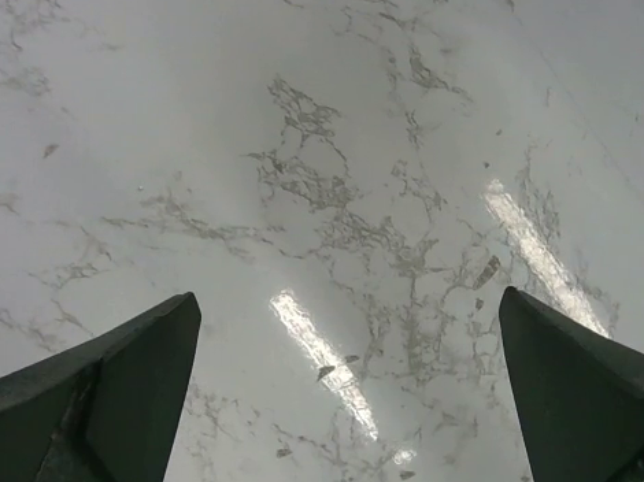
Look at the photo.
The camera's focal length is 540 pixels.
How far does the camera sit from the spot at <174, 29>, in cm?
34.4 centimeters or so.
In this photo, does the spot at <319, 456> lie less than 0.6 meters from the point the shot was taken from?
Yes.
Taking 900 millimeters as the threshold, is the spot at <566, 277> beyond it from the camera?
No.
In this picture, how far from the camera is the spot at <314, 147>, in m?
Close to 0.349 meters.
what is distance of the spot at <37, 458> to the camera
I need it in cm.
It's about 7.7 centimeters away.
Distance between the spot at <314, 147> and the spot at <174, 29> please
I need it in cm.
Estimated: 11.6 centimeters.
